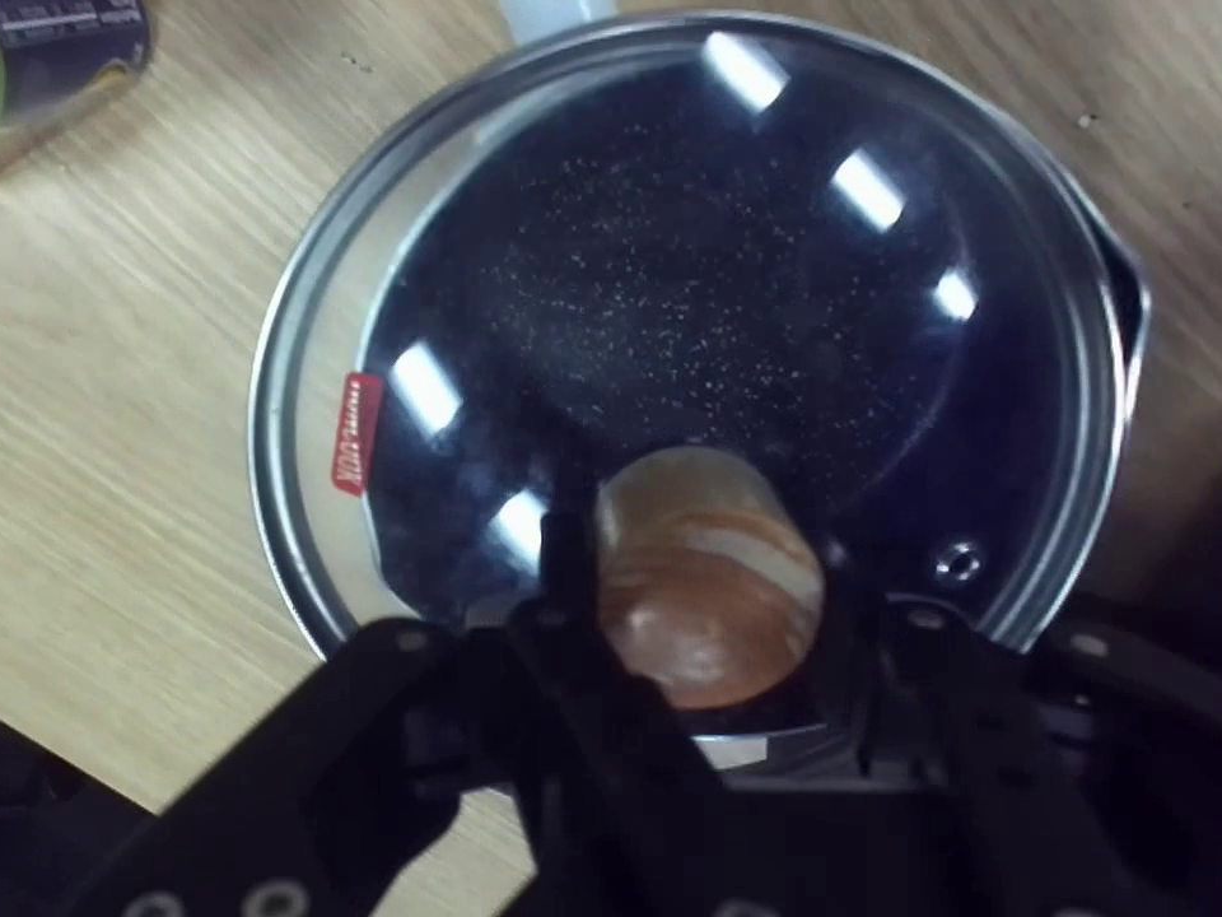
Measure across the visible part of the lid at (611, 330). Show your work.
Real span: about 15.5 cm
Endpoints: (265, 334), (1110, 326)
Apparent span = sqrt((1110 - 265)^2 + (334 - 326)^2) = 845 px
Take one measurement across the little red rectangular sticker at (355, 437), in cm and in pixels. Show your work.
Real span: about 2.4 cm
Endpoints: (346, 491), (366, 373)
Apparent span = sqrt((366 - 346)^2 + (491 - 373)^2) = 120 px
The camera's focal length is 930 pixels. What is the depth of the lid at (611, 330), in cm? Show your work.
Distance = focal length * real span / apparent span = 930 * 15.5 / 845 = 17.1 cm
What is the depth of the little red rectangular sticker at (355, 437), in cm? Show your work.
Distance = focal length * real span / apparent span = 930 * 2.4 / 120 = 18.6 cm
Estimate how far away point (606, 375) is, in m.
0.182
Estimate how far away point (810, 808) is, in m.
0.093
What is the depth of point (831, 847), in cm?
8.8
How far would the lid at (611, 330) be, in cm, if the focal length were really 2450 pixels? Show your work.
Distance = focal length * real span / apparent span = 2450 * 15.5 / 845 = 44.9 cm
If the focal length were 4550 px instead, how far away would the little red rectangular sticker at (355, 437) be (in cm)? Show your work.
Distance = focal length * real span / apparent span = 4550 * 2.4 / 120 = 91.0 cm
